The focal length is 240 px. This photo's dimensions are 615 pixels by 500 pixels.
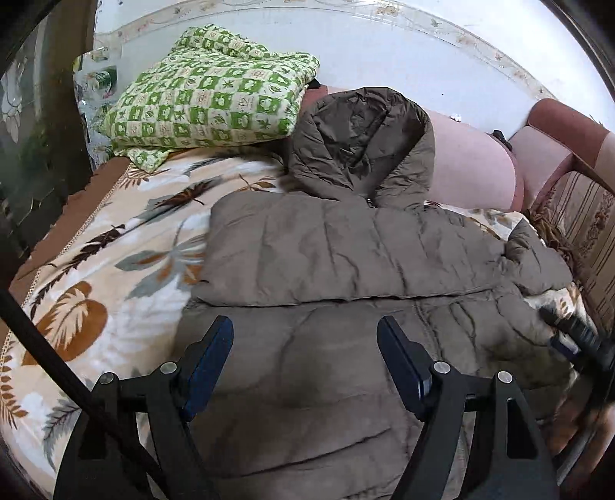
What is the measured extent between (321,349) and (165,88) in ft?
1.97

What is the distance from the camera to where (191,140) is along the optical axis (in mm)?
440

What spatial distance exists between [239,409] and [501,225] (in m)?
0.72

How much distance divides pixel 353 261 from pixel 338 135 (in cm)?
28.4

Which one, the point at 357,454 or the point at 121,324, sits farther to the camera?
the point at 121,324

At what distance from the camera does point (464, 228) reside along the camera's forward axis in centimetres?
38.9

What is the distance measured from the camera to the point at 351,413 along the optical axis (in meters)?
0.16

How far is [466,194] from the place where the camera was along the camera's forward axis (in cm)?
53.7

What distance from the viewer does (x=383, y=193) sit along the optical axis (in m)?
0.41

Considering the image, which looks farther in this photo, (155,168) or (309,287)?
(155,168)

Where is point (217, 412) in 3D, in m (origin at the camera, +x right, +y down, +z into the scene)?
(-0.068, 0.120, 0.145)

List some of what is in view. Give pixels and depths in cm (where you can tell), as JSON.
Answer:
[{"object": "black cable", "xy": [58, 365]}, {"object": "grey-brown quilted hooded jacket", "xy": [346, 346], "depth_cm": 20.8}, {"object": "folded green-and-white checked blanket", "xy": [208, 96], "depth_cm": 36.9}, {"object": "pink bolster", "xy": [469, 165], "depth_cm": 50.6}, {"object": "leaf-patterned bed cover", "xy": [115, 269], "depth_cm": 25.1}, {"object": "hood", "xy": [361, 142], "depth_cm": 43.8}]

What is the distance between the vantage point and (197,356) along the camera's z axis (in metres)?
0.08

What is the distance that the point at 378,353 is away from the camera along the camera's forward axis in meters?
0.20

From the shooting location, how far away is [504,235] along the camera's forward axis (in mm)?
457

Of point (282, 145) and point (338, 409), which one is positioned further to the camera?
point (282, 145)

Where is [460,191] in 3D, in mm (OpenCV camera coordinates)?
(425, -178, 533)

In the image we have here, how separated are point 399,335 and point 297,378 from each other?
0.12 metres
